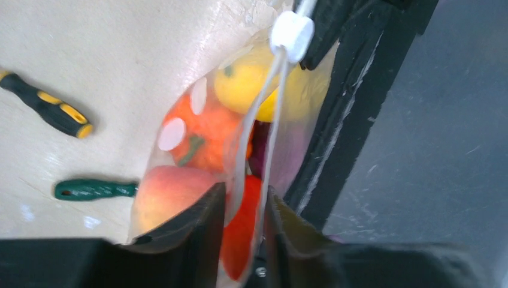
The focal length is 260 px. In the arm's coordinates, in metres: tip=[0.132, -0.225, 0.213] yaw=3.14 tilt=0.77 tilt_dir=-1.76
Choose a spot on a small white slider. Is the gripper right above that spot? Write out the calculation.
Small white slider: pixel (292, 33)
Going straight down, the gripper lands at: (224, 150)
Offset right in the image ≈ 0.011 m
Offset up in the image ≈ 0.070 m
Image right, in the arm's axes = (cos(yaw), sin(yaw)) = (cos(3.14), sin(3.14)) = (-1.000, 0.002)
Image up, in the arm's axes = (-sin(yaw), cos(yaw)) = (-0.002, -1.000)
Move = offset right × image right + offset up × image up = 0.011 × (-1.000, 0.002) + 0.070 × (-0.002, -1.000) = (-0.011, -0.070) m
New position = tip + move = (0.132, -0.225) + (-0.011, -0.070) = (0.121, -0.295) m
Distance to move = √((-0.011)² + (-0.070)²) = 0.071 m
Lined up (within 0.02 m)? 0.071 ≥ 0.02, so no
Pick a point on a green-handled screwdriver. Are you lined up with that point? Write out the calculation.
Green-handled screwdriver: pixel (96, 189)
Going straight down, the gripper lands at: (224, 150)
Offset right in the image ≈ -0.152 m
Offset up in the image ≈ -0.042 m
Image right, in the arm's axes = (cos(yaw), sin(yaw)) = (cos(3.14), sin(3.14)) = (-1.000, 0.002)
Image up, in the arm's axes = (-sin(yaw), cos(yaw)) = (-0.002, -1.000)
Move = offset right × image right + offset up × image up = -0.152 × (-1.000, 0.002) + (-0.042) × (-0.002, -1.000) = (0.152, 0.042) m
New position = tip + move = (0.132, -0.225) + (0.152, 0.042) = (0.284, -0.183) m
Distance to move = √(0.152² + 0.042²) = 0.158 m
Lined up (within 0.02 m)? 0.158 ≥ 0.02, so no
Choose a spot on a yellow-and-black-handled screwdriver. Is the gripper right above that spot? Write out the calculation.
Yellow-and-black-handled screwdriver: pixel (48, 111)
Going straight down, the gripper lands at: (224, 150)
Offset right in the image ≈ -0.191 m
Offset up in the image ≈ 0.048 m
Image right, in the arm's axes = (cos(yaw), sin(yaw)) = (cos(3.14), sin(3.14)) = (-1.000, 0.002)
Image up, in the arm's axes = (-sin(yaw), cos(yaw)) = (-0.002, -1.000)
Move = offset right × image right + offset up × image up = -0.191 × (-1.000, 0.002) + 0.048 × (-0.002, -1.000) = (0.191, -0.048) m
New position = tip + move = (0.132, -0.225) + (0.191, -0.048) = (0.323, -0.273) m
Distance to move = √(0.191² + (-0.048)²) = 0.197 m
Lined up (within 0.02 m)? 0.197 ≥ 0.02, so no
